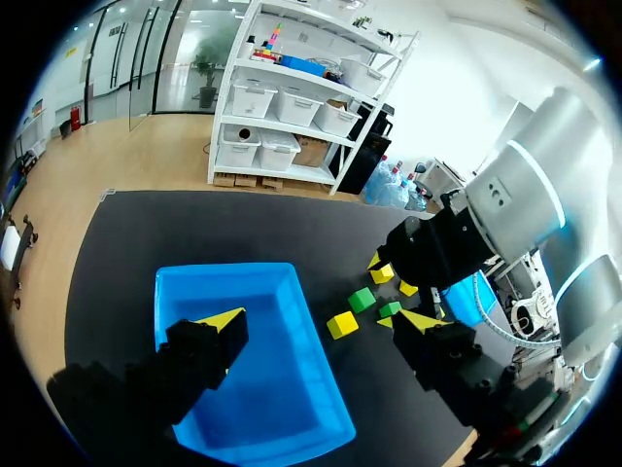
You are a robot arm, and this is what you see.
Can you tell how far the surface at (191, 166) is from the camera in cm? about 144 centimetres
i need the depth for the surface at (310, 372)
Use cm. about 21 centimetres
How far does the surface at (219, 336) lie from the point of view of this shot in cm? about 7 centimetres
